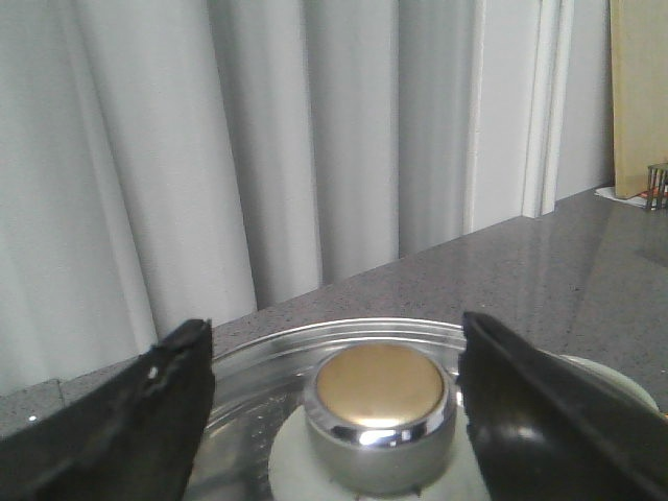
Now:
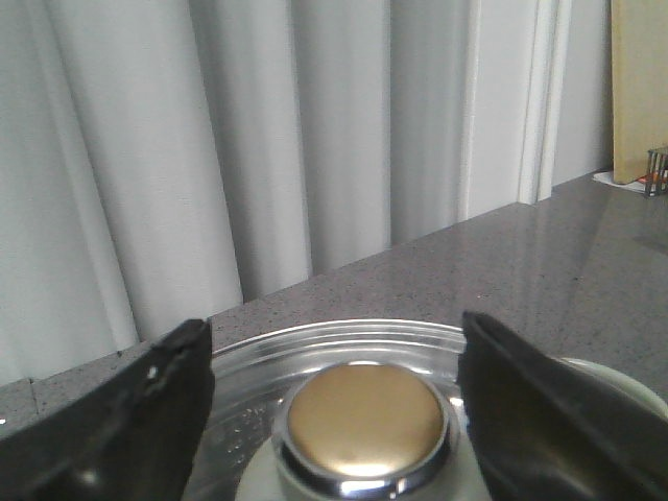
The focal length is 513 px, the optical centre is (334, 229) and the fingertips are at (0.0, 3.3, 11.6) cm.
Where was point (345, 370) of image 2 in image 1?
[362, 348]
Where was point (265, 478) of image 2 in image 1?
[296, 439]
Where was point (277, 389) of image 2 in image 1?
[296, 380]
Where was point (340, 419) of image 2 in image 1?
[360, 384]
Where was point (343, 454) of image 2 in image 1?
[363, 411]
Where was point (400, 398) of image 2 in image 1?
[410, 368]
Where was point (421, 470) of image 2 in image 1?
[425, 422]
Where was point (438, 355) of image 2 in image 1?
[444, 351]
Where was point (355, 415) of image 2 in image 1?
[372, 381]
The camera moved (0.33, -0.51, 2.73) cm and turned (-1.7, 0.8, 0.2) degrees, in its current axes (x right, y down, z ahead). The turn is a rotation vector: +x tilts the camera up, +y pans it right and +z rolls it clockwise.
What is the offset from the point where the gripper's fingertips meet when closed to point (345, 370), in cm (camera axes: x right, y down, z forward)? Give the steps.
Same point in image 1: (362, 348)
Lens distortion: small
With the camera's turn undone = (362, 348) rotated by (1.7, -0.8, -0.2) degrees = (355, 332)
Shift in y = 332 - 370 = -38 px
Pixels from centre = 332 - 229 = 103 px
Depth = (focal length · move down - pixels from centre · move ahead) / shift = (513 · (-0.51) - 103 · 2.73) / (-38) = (-261.63 - 281.19) / (-38) = -542.82 / (-38) = 14.3 cm
Right of the camera = (x - centre x) · depth / focal length = (345 - 334) · 14.3 / 513 = 0.3 cm
Down from the camera = (y - centre y) · depth / focal length = (370 - 229) · 14.3 / 513 = 3.9 cm
From the fingertips = (right, down, depth) - fingertips = (0.3, 3.9, 14.3) - (0.0, 3.3, 11.6) = (0.3, 0.6, 2.7) cm
Would the fingertips close on that exact spot? no
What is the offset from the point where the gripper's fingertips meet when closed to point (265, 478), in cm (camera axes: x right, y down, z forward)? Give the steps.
Same point in image 1: (296, 439)
Lens distortion: small
With the camera's turn undone = (296, 439) rotated by (1.7, -0.8, -0.2) degrees = (290, 422)
Shift in y = 422 - 478 = -56 px
Pixels from centre = 422 - 229 = 193 px
Depth = (focal length · move down - pixels from centre · move ahead) / shift = (513 · (-0.51) - 193 · 2.73) / (-56) = (-261.63 - 526.89) / (-56) = -788.52 / (-56) = 14.1 cm
Right of the camera = (x - centre x) · depth / focal length = (265 - 334) · 14.1 / 513 = -1.9 cm
Down from the camera = (y - centre y) · depth / focal length = (478 - 229) · 14.1 / 513 = 6.8 cm
From the fingertips = (right, down, depth) - fingertips = (-1.9, 6.8, 14.1) - (0.0, 3.3, 11.6) = (-1.9, 3.5, 2.5) cm
Would the fingertips close on that exact spot? no
